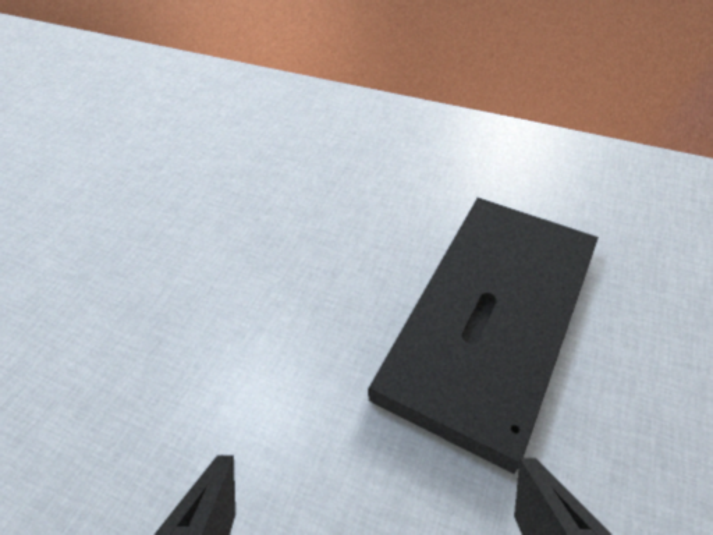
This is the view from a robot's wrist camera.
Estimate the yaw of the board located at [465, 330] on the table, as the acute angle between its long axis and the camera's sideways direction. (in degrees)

~61°

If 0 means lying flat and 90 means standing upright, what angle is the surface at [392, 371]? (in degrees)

~0°

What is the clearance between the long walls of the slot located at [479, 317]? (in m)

~0.009 m

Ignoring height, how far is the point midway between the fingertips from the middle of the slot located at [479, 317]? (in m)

~0.131 m

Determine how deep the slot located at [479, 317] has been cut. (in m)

~0.007 m

